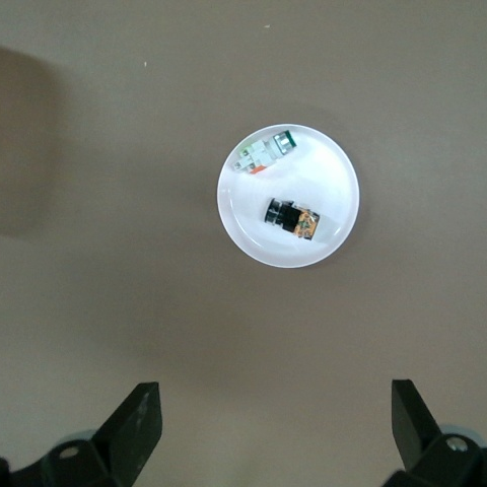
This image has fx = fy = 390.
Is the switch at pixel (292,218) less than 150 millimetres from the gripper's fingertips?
No
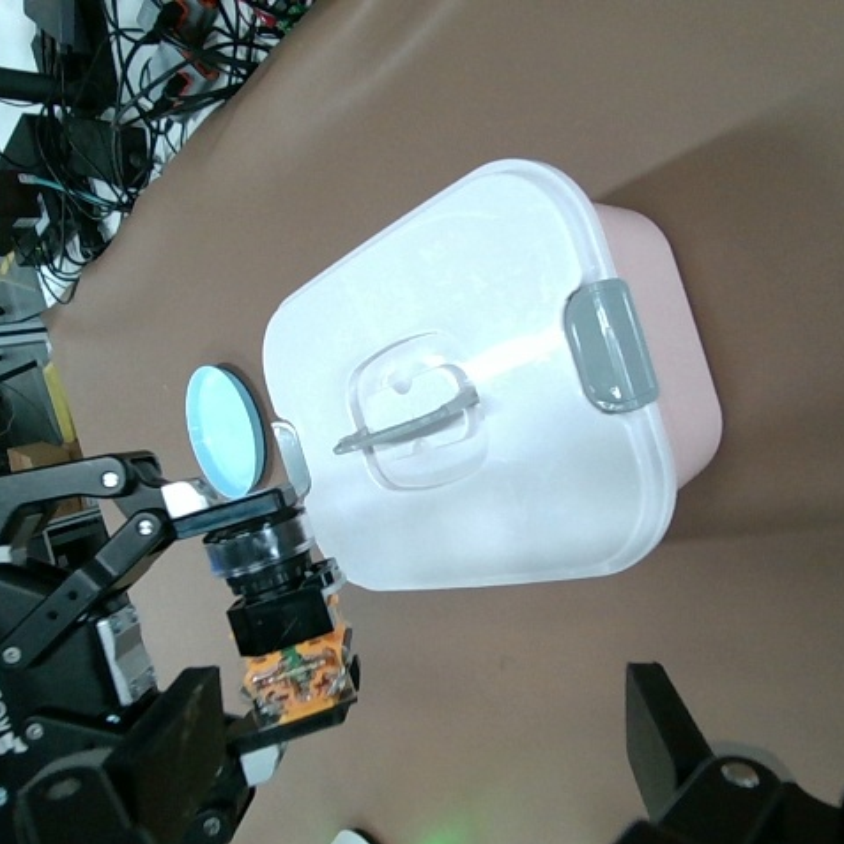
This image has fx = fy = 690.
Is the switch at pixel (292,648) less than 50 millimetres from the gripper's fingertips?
No
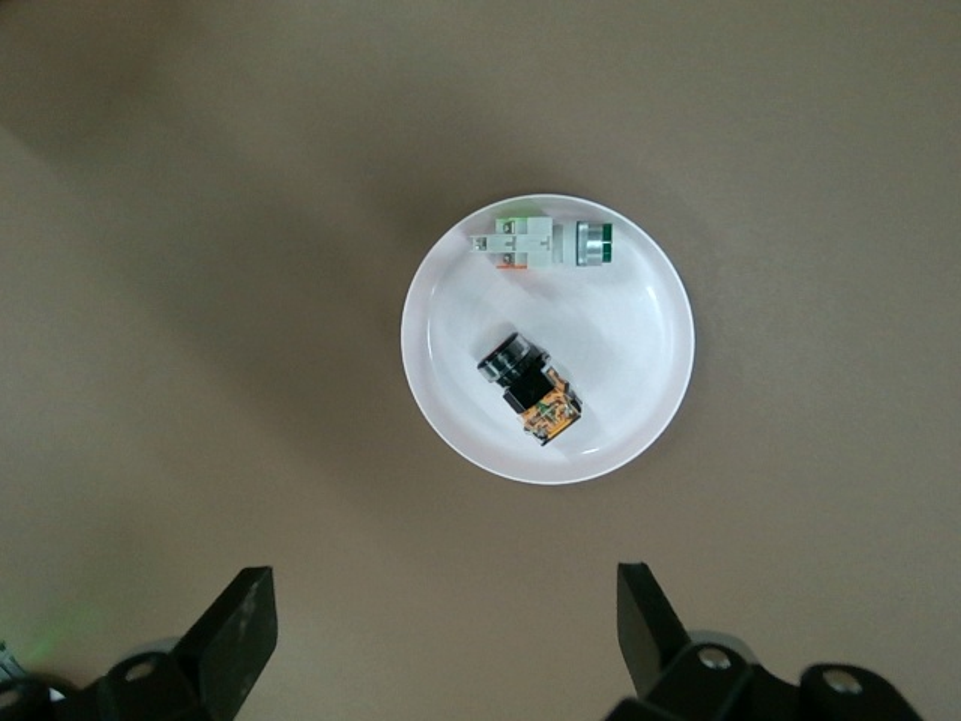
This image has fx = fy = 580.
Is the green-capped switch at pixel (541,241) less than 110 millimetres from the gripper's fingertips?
No
